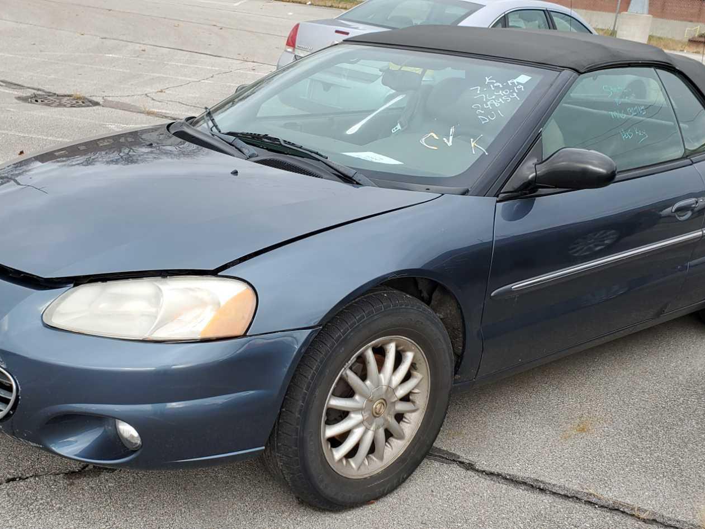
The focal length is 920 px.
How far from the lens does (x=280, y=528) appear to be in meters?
2.83

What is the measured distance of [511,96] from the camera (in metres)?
3.57

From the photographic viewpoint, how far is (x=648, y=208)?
3744mm

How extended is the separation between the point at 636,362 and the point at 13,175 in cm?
294

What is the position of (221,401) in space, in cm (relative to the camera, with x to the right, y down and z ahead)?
(-36, 38, 255)

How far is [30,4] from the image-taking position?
18.6 meters

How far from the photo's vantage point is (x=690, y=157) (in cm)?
411

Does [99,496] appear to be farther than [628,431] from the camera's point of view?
No

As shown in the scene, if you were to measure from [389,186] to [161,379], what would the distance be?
1.14 m

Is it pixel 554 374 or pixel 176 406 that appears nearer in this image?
pixel 176 406

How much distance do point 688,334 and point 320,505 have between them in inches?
108

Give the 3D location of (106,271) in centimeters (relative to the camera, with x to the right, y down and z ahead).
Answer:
(-70, 2, 258)

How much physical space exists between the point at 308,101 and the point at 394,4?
238 inches

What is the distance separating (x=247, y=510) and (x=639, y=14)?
106 feet

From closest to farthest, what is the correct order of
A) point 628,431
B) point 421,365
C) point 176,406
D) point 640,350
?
point 176,406
point 421,365
point 628,431
point 640,350

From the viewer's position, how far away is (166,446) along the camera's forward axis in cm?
254

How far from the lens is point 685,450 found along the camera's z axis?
141 inches

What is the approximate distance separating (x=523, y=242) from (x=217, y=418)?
4.29 feet

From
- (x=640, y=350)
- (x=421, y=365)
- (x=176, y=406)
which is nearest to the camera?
(x=176, y=406)

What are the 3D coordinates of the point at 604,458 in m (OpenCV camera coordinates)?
(0.94, 0.73, 3.47)

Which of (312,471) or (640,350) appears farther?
(640,350)

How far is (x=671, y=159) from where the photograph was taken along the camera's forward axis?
13.2 feet

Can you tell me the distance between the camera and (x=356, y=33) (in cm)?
883
